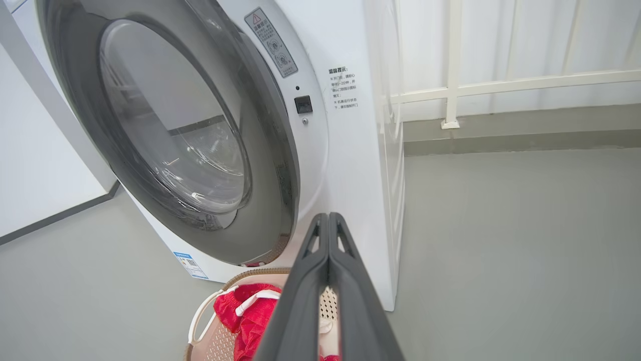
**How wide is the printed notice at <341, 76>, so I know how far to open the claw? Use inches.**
I'd estimate 1.2 inches.

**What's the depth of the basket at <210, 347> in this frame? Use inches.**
Roughly 17.9 inches.

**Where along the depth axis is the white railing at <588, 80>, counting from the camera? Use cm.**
The camera is 85.5 centimeters from the white railing at <588, 80>.

